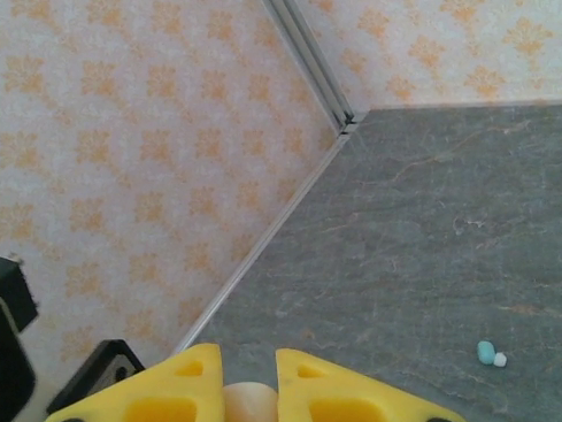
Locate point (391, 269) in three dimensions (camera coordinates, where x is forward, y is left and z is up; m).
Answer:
(0.568, -0.136, -0.072)

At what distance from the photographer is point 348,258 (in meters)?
0.618

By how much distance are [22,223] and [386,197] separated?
1.642 feet

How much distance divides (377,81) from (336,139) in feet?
0.543

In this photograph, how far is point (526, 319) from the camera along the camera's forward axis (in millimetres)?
446

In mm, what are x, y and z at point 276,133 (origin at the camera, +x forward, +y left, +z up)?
(823, 9, 141)

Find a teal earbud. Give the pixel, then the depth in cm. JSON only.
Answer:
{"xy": [485, 353], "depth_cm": 43.0}

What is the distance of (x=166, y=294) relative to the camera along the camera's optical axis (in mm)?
721

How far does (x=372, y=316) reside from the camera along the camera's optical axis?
0.535 metres

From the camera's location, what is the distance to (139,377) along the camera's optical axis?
0.249 feet

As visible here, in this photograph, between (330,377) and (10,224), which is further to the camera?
(10,224)

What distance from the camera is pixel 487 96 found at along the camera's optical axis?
2.253 feet

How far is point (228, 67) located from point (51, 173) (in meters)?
0.327

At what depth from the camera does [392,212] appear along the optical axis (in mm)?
635

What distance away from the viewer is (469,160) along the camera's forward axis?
0.629 meters

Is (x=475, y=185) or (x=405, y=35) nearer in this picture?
(x=475, y=185)

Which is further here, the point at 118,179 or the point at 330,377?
the point at 118,179

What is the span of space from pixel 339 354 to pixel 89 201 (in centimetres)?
39.2
